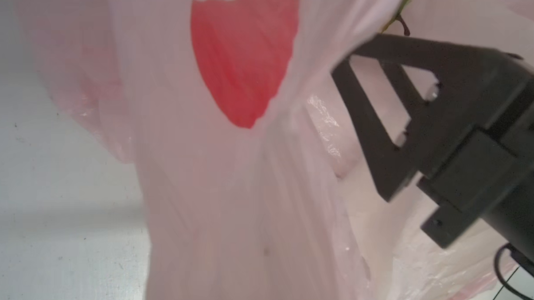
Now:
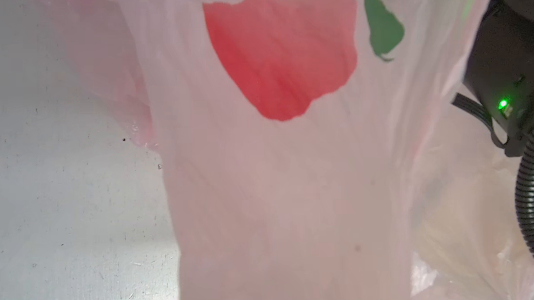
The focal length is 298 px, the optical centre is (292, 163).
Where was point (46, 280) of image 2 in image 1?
[71, 271]
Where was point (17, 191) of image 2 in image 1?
[43, 190]
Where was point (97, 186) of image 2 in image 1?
[115, 185]
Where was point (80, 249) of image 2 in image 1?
[101, 242]
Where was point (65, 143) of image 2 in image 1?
[86, 145]
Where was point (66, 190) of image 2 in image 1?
[88, 188]
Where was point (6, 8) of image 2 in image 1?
[29, 20]
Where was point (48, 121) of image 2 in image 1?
[69, 125]
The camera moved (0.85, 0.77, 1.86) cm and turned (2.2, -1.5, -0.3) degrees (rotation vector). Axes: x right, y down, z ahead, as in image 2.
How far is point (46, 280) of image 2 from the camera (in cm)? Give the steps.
In image 1: (71, 271)
Lens distortion: small, but non-square pixels can throw off triangulation
Depth ≈ 19.4 cm
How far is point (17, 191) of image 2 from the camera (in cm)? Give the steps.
In image 1: (43, 190)
Lens distortion: small
Without the rotation = (43, 190) rotated by (-2.2, 1.5, 0.3) degrees = (55, 200)
Parallax in x = 55 - 17 = 38 px
Pixels from centre = 55 - 292 = -237 px
Depth = (focal length × move right - pixels from centre × move ahead) / parallax = (298 × 0.85 - (-237) × 1.86) / 38 = (253.3 - (-440.82)) / 38 = 694.12 / 38 = 18.3 cm
